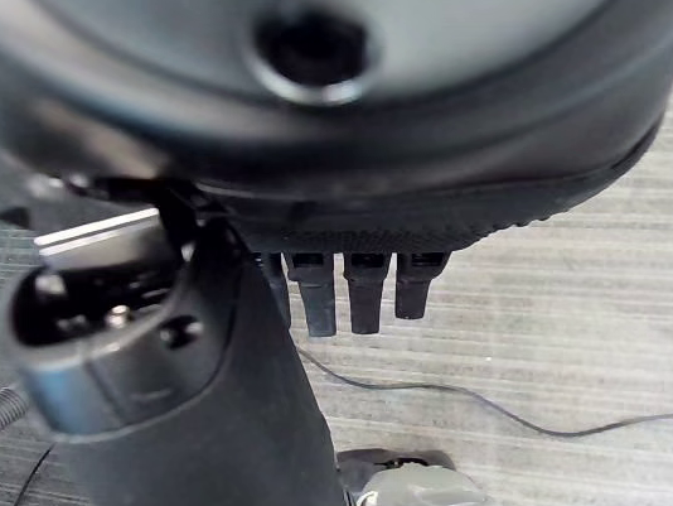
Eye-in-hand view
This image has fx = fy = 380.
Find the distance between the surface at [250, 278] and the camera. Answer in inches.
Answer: About 2.7 in from the camera.
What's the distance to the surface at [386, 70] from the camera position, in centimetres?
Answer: 5.1 cm, roughly.
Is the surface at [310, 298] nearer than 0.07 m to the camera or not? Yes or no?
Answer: no
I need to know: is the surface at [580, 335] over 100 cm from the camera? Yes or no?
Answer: no
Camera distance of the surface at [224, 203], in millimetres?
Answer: Looks like 63 mm.
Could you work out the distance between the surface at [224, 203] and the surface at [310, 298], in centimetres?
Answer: Just about 8.4 cm.
